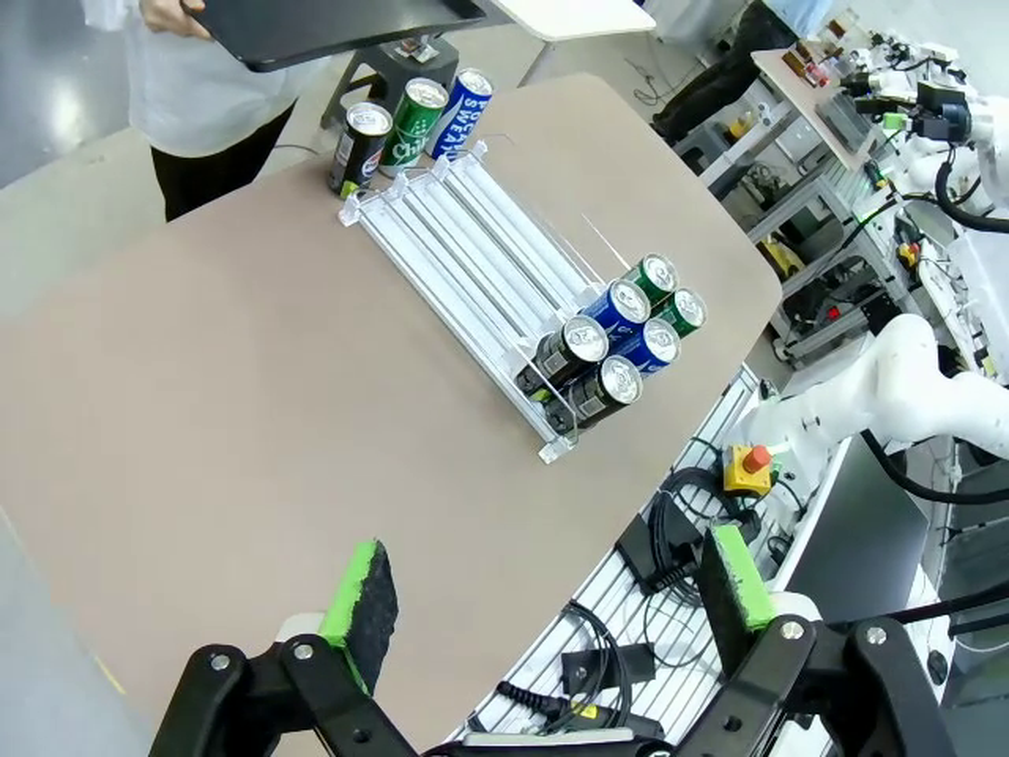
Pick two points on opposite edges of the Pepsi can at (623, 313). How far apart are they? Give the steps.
Physical span ≈ 5.7 cm
Edges: (603, 293), (640, 330)
Span in the image = √((640 - 603)² + (330 - 293)²) = 52 px
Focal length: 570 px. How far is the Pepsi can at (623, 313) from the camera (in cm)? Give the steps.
Depth = focal length × physical span / span in the image = 570 × 5.7 / 52 = 62.5 cm
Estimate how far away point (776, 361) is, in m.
2.435
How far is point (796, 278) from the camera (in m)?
2.221
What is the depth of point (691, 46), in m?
3.671
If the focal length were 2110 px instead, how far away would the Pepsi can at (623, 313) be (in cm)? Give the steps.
Depth = focal length × physical span / span in the image = 2110 × 5.7 / 52 = 231.3 cm
